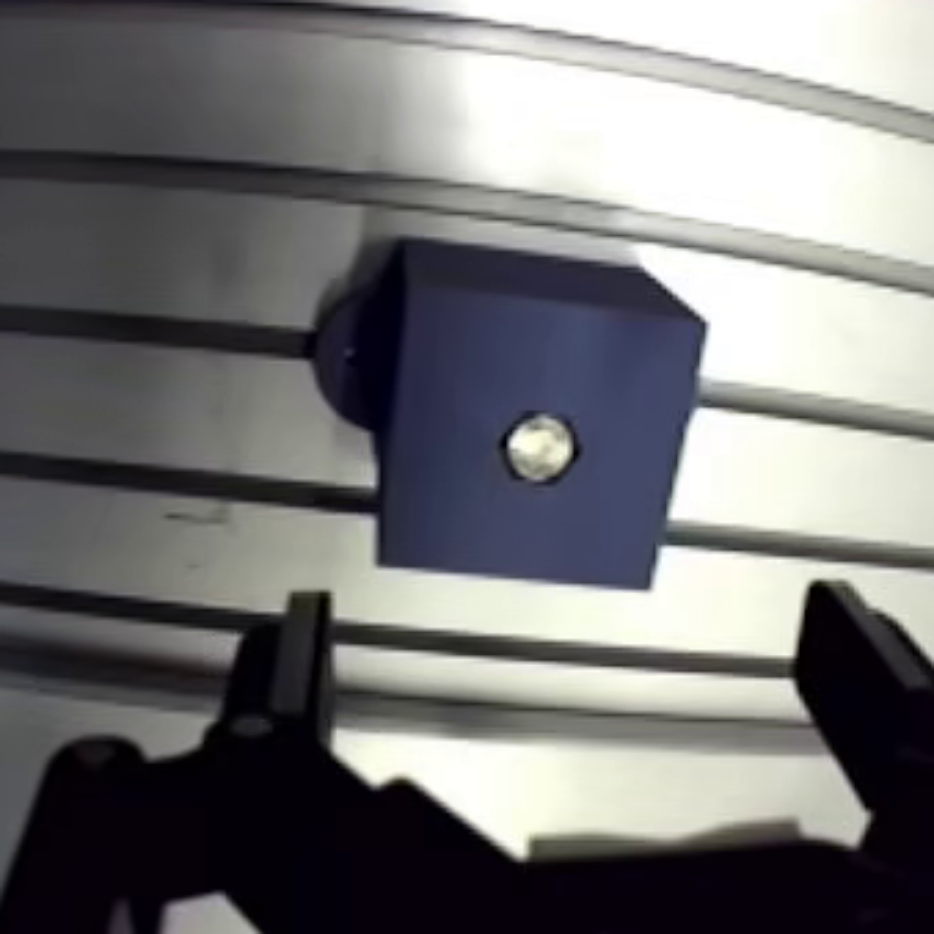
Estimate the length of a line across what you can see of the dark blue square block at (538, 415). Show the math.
True size ≈ 7.4 cm
Endpoints: (388, 401), (682, 430)
Apparent size = √((682 - 388)² + (430 - 401)²) = 295 px
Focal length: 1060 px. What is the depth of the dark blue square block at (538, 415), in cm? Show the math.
Depth = focal length · true size / apparent size = 1060 · 7.4 / 295 = 26.6 cm
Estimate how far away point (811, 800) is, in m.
0.386
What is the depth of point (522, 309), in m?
0.246
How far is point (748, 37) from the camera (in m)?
0.281
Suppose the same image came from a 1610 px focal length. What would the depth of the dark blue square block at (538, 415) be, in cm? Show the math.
Depth = focal length · true size / apparent size = 1610 · 7.4 / 295 = 40.4 cm
